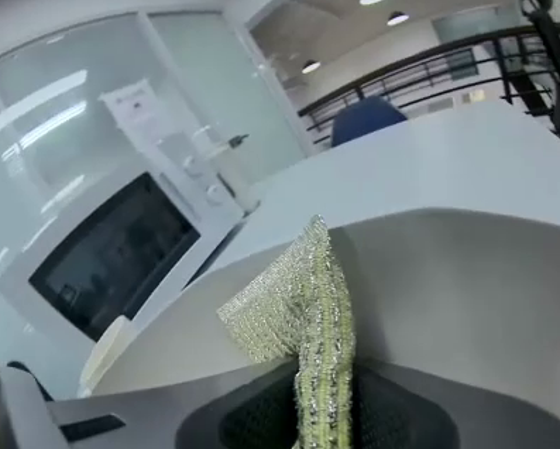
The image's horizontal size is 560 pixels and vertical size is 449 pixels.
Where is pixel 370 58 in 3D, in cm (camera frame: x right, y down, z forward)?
(177.7, -369.7, 384.2)

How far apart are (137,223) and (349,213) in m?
0.354

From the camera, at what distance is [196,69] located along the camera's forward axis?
4.961 ft

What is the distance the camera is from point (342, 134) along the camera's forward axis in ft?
3.544

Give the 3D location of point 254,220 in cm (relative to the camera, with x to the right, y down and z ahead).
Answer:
(-5.9, -0.8, 50.2)

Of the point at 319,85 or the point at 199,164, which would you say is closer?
the point at 199,164

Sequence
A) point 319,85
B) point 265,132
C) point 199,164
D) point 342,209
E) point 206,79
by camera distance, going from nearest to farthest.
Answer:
point 342,209 < point 199,164 < point 206,79 < point 265,132 < point 319,85

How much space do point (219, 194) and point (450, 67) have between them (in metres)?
5.186

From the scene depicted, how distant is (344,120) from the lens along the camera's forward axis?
1.100 m

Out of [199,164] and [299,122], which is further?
[299,122]

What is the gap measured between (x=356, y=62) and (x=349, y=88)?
9.726ft

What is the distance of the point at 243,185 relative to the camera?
57.1 centimetres

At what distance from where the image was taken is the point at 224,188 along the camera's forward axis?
498 mm

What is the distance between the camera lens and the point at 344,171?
41.8 cm

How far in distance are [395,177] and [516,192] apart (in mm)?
167

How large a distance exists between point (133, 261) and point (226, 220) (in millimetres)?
209

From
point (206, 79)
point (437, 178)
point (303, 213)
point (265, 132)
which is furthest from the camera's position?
point (265, 132)

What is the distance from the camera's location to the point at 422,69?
3411mm

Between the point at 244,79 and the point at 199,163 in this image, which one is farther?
the point at 244,79

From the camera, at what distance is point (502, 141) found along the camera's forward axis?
0.187 metres

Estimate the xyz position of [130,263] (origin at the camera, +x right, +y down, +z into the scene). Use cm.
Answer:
(-25.6, 5.9, 33.6)

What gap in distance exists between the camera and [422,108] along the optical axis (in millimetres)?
3454

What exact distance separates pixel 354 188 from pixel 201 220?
1.012 ft
